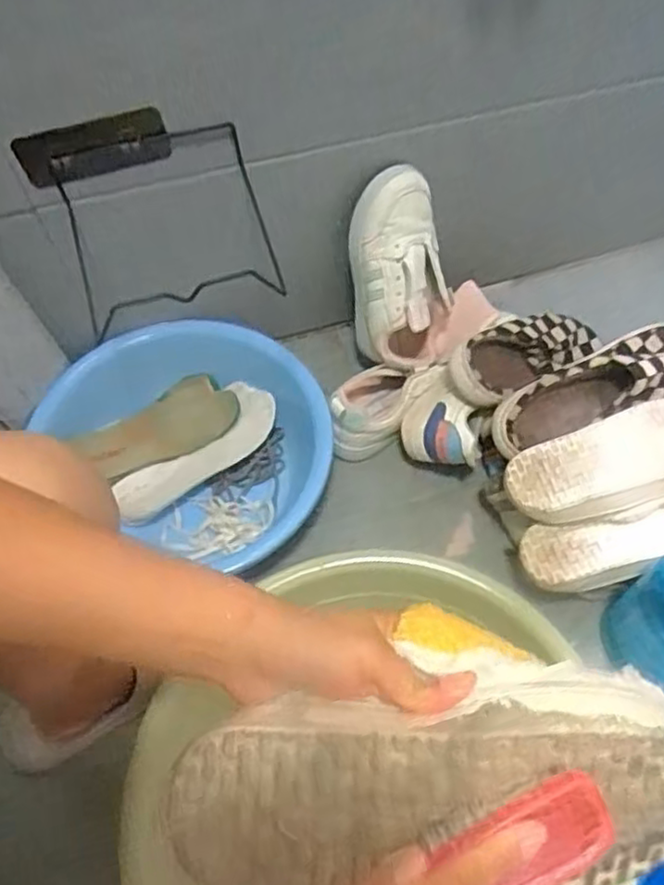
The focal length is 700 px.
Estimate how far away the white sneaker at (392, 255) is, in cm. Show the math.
Edge pixels: (390, 166), (406, 370)
Physical span parallel to the image plane ≈ 23.9 cm
Span in pixels = √((406 − 390)² + (370 − 166)²) = 205 px
Depth = focal length × physical span / span in pixels = 700 × 23.9 / 205 = 81.6 cm
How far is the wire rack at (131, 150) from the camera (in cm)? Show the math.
Edge pixels: (26, 178), (235, 124)
Physical span parallel to the image plane ≈ 22.8 cm
Span in pixels = √((235 − 26)² + (178 − 124)²) = 216 px
Depth = focal length × physical span / span in pixels = 700 × 22.8 / 216 = 73.9 cm
